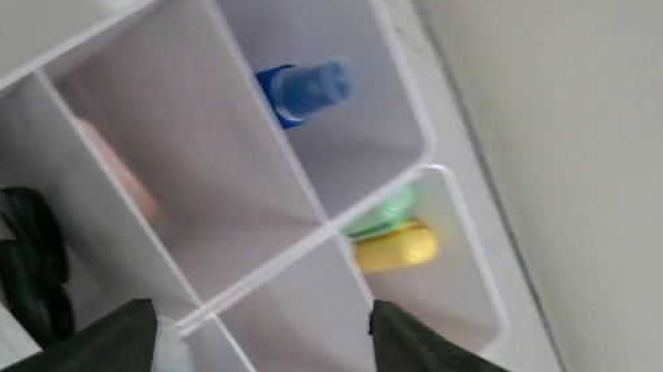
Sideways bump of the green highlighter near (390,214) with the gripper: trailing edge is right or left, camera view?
left
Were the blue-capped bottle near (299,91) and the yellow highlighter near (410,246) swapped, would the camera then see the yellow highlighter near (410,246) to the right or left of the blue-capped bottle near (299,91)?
left
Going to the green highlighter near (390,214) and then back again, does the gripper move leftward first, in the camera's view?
no
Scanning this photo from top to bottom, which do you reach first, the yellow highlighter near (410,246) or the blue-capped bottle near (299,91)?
the blue-capped bottle
